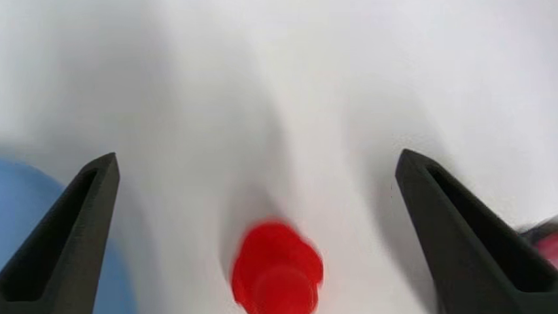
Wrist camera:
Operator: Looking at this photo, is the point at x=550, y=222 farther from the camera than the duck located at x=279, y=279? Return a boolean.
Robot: false
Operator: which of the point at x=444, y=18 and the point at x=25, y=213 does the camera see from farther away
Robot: the point at x=444, y=18
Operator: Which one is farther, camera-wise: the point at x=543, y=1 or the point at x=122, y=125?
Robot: the point at x=543, y=1
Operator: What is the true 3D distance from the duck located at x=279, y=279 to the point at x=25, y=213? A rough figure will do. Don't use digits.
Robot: one hundred forty-five millimetres
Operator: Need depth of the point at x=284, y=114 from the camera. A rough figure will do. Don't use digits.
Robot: two hundred fifty millimetres
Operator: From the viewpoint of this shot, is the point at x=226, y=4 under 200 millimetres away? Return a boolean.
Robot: false
